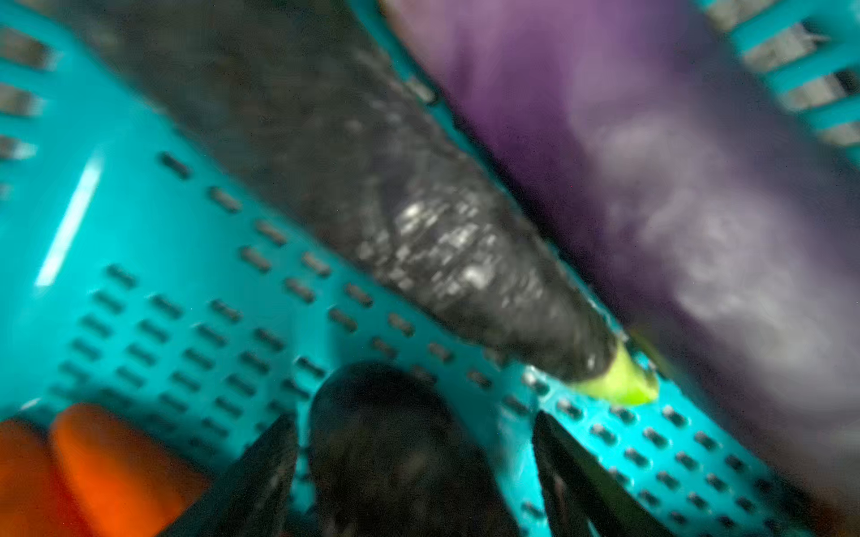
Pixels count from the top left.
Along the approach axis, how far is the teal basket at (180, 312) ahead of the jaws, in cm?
1.4 centimetres.

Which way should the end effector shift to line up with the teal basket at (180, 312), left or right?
Left.

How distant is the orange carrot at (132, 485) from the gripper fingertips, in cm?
8.2 centimetres.

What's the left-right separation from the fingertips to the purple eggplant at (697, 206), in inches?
1.8 inches to the right.

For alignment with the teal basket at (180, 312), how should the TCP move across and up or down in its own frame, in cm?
7.0 centimetres to the left; 3.3 centimetres up.

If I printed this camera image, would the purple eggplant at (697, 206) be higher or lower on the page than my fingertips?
Higher.

